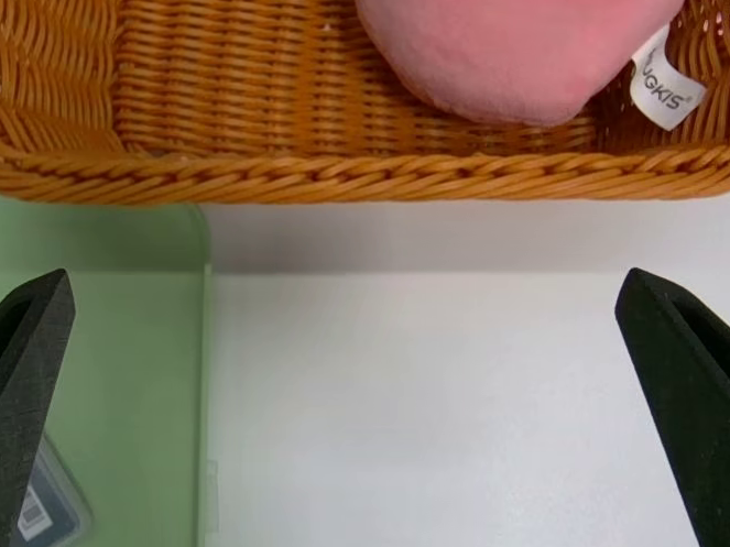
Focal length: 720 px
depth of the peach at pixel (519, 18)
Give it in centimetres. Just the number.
26.0
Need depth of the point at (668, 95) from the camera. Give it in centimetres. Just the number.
29.0
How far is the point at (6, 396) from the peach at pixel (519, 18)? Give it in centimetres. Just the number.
22.6
